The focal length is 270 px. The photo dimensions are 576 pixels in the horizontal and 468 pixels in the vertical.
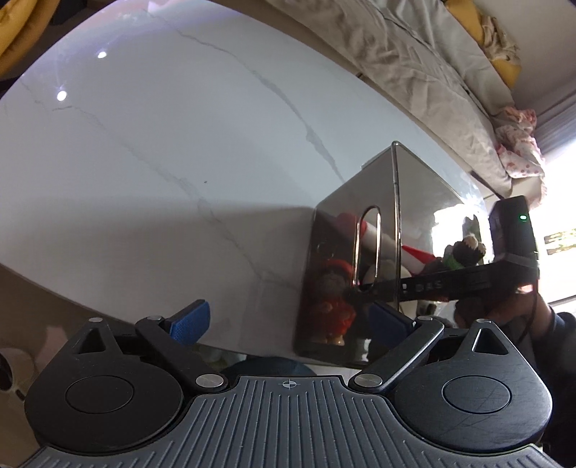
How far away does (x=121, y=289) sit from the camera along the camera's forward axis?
0.669ft

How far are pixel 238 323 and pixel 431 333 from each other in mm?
201

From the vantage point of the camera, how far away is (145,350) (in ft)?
0.257

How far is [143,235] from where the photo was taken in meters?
0.228

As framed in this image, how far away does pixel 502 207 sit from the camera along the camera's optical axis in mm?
173

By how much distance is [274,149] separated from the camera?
1.106 ft

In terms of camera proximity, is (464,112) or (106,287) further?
(464,112)

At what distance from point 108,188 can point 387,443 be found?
28.1 centimetres

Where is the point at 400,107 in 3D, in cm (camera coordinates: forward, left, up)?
(94.4, -45.6, 53.2)

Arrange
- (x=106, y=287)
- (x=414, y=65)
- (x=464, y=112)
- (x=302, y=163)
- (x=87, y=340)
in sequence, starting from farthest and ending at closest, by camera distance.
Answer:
(x=464, y=112) → (x=414, y=65) → (x=302, y=163) → (x=106, y=287) → (x=87, y=340)

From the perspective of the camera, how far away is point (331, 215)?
0.291 m

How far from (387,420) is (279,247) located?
257 mm

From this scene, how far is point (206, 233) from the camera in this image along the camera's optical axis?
26.1 centimetres

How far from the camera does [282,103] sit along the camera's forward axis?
1.220 feet

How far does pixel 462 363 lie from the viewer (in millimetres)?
61

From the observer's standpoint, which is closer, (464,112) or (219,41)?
(219,41)

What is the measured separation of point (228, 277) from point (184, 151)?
5.74 inches

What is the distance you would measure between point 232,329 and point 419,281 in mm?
174

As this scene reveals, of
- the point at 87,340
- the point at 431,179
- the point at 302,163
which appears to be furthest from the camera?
the point at 302,163

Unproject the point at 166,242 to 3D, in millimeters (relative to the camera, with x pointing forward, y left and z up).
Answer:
(238, 115, -5)

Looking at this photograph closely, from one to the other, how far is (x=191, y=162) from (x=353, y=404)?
27.9 cm

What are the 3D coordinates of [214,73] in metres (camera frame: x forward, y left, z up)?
(0.326, 0.106, 0.236)

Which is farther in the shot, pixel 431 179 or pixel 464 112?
pixel 464 112
